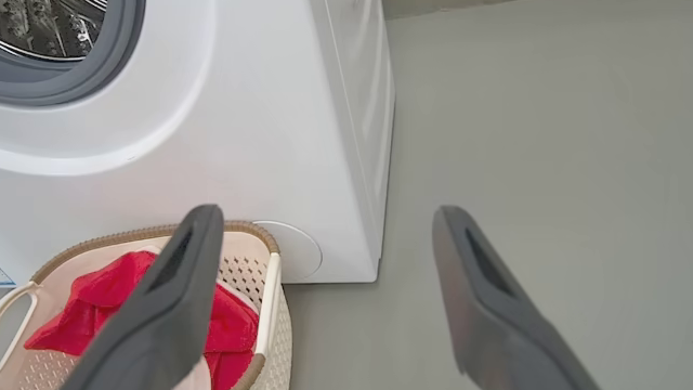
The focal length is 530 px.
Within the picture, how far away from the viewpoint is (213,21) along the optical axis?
408 millimetres

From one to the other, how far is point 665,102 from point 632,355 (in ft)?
1.358

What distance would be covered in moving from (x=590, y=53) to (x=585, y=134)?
0.227 m

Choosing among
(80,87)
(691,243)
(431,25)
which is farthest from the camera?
(431,25)

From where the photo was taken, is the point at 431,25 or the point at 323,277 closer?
the point at 323,277

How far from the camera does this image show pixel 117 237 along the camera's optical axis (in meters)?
0.576

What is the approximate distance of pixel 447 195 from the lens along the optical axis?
0.715 m

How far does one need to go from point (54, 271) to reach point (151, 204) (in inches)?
5.08

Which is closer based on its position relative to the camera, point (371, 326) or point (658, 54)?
point (371, 326)

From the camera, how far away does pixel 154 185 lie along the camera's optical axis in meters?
0.545

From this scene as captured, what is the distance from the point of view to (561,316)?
1.835 feet

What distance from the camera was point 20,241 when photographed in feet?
2.114

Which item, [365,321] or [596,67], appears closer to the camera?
[365,321]

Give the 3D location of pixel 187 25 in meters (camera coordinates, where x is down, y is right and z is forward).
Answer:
(-0.143, -0.135, 0.430)

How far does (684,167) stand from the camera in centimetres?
66.8

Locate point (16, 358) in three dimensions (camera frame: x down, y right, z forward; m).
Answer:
(0.160, -0.323, 0.516)

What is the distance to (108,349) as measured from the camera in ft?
0.221

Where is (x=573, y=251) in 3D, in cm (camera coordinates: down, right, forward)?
(6.1, 24.7, 61.4)

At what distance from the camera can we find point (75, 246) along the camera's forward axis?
578 millimetres

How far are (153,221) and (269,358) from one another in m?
0.228

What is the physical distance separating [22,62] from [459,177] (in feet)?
1.806

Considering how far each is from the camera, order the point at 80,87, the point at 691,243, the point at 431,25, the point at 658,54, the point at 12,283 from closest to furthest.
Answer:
the point at 80,87
the point at 691,243
the point at 12,283
the point at 658,54
the point at 431,25

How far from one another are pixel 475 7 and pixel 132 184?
828 millimetres
